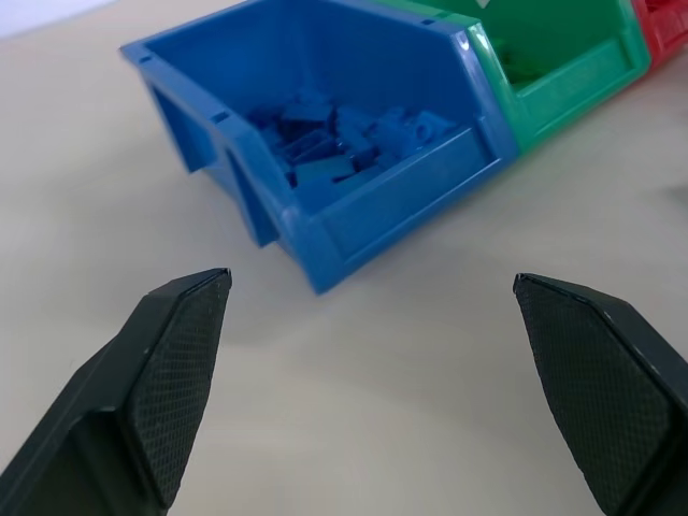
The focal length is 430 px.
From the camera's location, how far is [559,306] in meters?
0.085

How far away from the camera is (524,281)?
0.323 feet

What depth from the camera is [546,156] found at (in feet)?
0.789

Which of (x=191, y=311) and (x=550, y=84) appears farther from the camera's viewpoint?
(x=550, y=84)

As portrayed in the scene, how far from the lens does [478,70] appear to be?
0.189 meters

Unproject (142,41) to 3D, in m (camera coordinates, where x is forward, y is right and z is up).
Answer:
(0.232, -0.112, 0.121)

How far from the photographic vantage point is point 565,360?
80 mm

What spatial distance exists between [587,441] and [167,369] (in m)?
0.072

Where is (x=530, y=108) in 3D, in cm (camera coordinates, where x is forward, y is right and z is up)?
(20.2, 9.0, 7.3)

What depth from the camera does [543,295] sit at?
91 millimetres

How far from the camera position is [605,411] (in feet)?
0.223

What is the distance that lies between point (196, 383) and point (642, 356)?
74 millimetres

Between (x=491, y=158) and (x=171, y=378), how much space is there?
0.564 ft

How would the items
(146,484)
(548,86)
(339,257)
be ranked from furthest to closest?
(548,86) → (339,257) → (146,484)

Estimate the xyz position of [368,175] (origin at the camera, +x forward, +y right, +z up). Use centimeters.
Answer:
(21.5, 1.2, 4.2)

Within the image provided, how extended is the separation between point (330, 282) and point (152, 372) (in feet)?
0.335

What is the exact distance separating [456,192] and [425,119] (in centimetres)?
3.8

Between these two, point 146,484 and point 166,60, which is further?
point 166,60

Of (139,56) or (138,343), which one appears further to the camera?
(139,56)

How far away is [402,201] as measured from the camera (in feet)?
0.573

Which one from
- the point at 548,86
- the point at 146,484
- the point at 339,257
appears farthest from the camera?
the point at 548,86

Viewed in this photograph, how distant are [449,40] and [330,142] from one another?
8.3cm

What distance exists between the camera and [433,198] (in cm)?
18.2
